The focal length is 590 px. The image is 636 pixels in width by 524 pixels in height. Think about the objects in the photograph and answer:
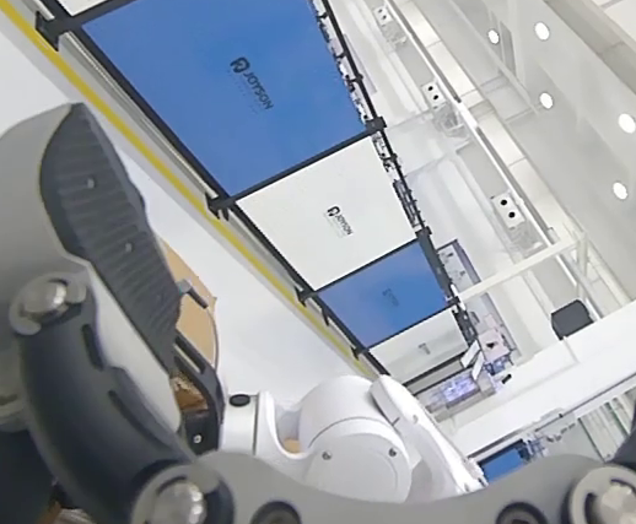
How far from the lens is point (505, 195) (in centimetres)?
710.3

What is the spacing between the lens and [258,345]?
3584 mm

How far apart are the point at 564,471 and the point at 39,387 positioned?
63mm

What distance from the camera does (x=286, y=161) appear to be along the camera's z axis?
12.092 ft

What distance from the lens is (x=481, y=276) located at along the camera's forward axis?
272.94 inches

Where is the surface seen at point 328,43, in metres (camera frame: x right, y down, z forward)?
(0.044, -1.162, 3.029)

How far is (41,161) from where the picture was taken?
0.096m

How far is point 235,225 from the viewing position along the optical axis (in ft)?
13.398

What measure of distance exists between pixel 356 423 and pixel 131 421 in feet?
1.225

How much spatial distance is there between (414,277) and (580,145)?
11.250 feet

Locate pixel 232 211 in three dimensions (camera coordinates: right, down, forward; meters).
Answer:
(-0.553, -0.330, 3.956)

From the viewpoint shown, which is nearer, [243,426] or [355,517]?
[355,517]

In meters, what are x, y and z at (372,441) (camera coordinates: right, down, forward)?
(0.038, 0.119, 0.429)

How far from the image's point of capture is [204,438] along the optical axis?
0.441 m

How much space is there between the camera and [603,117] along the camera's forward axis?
6.205 meters

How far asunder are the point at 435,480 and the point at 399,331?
17.906ft

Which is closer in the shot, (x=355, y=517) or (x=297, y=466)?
(x=355, y=517)

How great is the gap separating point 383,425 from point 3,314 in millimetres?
382

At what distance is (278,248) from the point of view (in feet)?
14.343

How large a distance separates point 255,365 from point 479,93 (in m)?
5.303
